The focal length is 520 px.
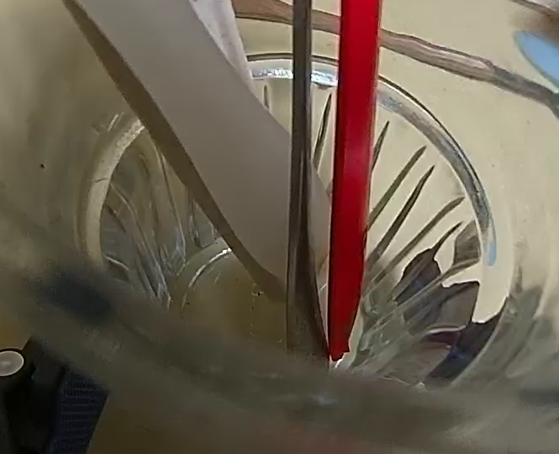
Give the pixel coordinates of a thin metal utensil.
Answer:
[301, 62]

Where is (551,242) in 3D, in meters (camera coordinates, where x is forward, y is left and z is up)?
(0.150, -0.087, -0.008)

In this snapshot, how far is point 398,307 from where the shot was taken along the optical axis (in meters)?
0.13

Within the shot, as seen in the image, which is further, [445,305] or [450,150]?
[450,150]

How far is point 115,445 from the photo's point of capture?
11.0 cm

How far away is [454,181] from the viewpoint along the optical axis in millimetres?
155

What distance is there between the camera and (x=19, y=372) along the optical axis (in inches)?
3.14

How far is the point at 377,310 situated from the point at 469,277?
0.03 meters

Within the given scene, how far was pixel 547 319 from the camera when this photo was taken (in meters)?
0.14

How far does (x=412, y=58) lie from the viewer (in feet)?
0.60

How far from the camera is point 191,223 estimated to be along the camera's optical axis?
134 millimetres

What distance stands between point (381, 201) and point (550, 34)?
5.43 inches

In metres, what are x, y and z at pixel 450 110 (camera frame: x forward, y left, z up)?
(0.171, -0.061, 0.039)

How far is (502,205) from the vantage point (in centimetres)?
15.4

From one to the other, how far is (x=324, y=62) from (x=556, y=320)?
0.384 feet

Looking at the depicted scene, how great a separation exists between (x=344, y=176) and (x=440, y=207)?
7.9cm

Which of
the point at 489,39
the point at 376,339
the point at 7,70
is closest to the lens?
the point at 376,339

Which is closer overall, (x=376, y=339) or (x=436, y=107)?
(x=376, y=339)
